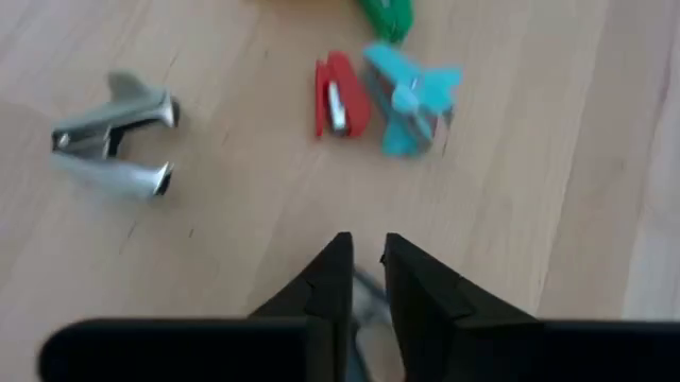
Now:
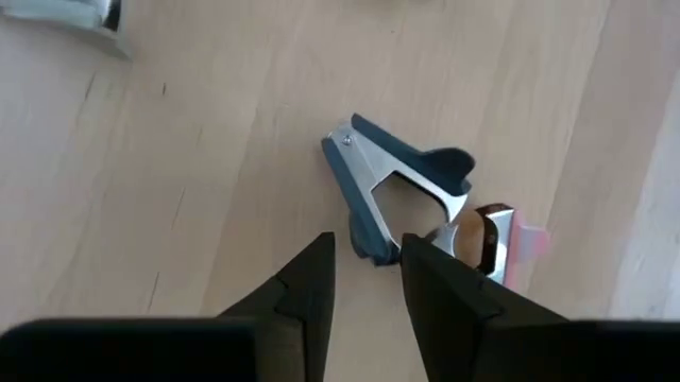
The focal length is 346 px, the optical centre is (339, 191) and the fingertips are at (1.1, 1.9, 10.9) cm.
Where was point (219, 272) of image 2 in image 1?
out of view
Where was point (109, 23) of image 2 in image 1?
[159, 192]
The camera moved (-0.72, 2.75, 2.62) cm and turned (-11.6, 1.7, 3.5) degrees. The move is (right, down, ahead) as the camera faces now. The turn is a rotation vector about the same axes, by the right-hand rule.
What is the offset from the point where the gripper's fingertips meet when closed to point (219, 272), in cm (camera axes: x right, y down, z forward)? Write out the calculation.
Match in image 1: out of view, so can't triangulate
Depth by eye ≈ 13.4 cm
Right of the camera = (x - centre x) * depth / focal length = (219 - 339) * 13.4 / 346 = -4.6 cm
Down from the camera = (y - centre y) * depth / focal length = (272 - 191) * 13.4 / 346 = 3.1 cm
From the fingertips = (right, down, depth) - fingertips = (-4.6, 3.1, 13.4) - (1.1, 1.9, 10.9) = (-5.7, 1.2, 2.5) cm
Between the fingers? no
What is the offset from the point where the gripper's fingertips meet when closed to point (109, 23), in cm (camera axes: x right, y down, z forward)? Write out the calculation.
Match in image 1: (159, 192)
Lens distortion: small
With the camera's turn undone = (159, 192) rotated by (11.6, -1.7, -3.5) degrees = (141, 132)
Shift in y = 132 - 23 = 109 px
Pixels from centre = 132 - 191 = -59 px
Depth = (focal length * move down - pixels from centre * move ahead) / shift = (346 * 2.75 - (-59) * 2.62) / 109 = (951.5 - (-154.58)) / 109 = 1106.08 / 109 = 10.1 cm
Right of the camera = (x - centre x) * depth / focal length = (109 - 339) * 10.1 / 346 = -6.7 cm
Down from the camera = (y - centre y) * depth / focal length = (23 - 191) * 10.1 / 346 = -4.9 cm
From the fingertips = (right, down, depth) - fingertips = (-6.7, -4.9, 10.1) - (1.1, 1.9, 10.9) = (-7.8, -6.8, -0.8) cm
Between the fingers? no
